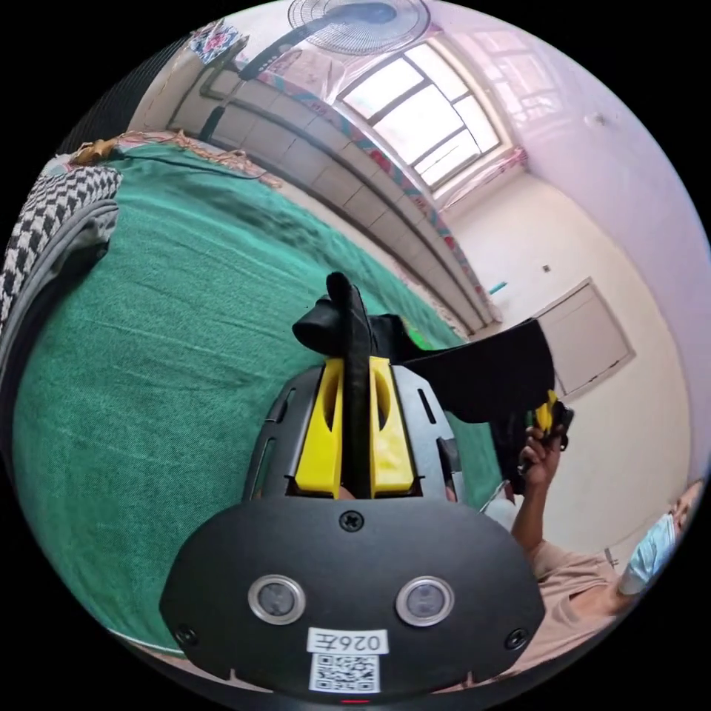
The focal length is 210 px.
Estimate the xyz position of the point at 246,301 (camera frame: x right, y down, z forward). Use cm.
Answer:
(-17.0, -9.2, 28.4)

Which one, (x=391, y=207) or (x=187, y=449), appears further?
(x=391, y=207)

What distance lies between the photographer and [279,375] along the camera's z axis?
27.3 centimetres

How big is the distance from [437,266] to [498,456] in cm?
181.3

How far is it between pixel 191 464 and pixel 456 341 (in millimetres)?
1261

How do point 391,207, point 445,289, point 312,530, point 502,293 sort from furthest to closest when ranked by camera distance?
point 502,293 → point 445,289 → point 391,207 → point 312,530

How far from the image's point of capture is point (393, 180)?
3.739ft

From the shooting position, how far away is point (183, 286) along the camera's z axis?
21.6 centimetres

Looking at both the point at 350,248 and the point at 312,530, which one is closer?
the point at 312,530

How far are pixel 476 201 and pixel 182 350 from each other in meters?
5.359

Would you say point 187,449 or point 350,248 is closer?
point 187,449

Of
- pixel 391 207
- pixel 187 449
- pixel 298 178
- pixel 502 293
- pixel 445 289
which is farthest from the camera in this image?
pixel 502 293

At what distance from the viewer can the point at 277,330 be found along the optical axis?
304mm

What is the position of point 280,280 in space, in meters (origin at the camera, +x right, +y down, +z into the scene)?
(-0.145, -0.154, 0.360)

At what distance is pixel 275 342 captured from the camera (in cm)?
29.2

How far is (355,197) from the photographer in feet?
4.031

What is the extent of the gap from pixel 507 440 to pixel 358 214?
69.22 inches

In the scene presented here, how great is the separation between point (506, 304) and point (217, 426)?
397.2cm

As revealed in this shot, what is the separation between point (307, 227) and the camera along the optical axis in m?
0.511

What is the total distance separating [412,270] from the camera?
6.309 ft

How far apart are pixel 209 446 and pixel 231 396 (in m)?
0.063

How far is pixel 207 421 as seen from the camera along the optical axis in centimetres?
18.2

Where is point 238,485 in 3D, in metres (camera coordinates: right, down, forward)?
(-0.124, 0.128, 0.173)
